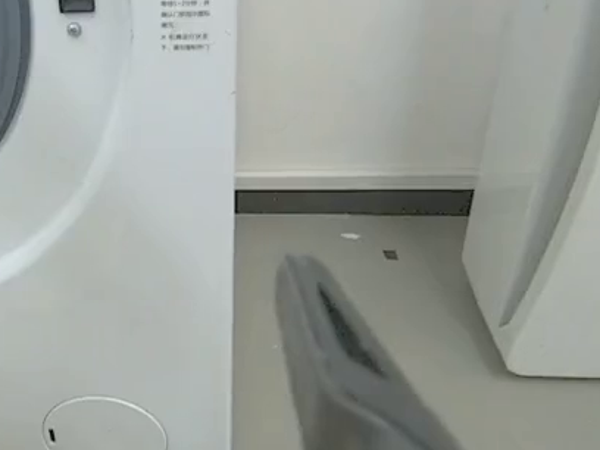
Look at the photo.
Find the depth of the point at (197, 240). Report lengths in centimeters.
51.0 centimeters.
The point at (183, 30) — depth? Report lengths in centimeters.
42.6 centimeters.
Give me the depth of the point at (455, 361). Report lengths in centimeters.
87.6 centimeters.
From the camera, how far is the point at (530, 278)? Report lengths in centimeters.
81.2 centimeters.
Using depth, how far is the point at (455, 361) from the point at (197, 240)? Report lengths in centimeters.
46.0 centimeters.
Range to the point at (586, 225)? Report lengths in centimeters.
72.6 centimeters.
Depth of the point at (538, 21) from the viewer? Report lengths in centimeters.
73.9 centimeters.
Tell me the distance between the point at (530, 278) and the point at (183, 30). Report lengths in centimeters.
51.4 centimeters.
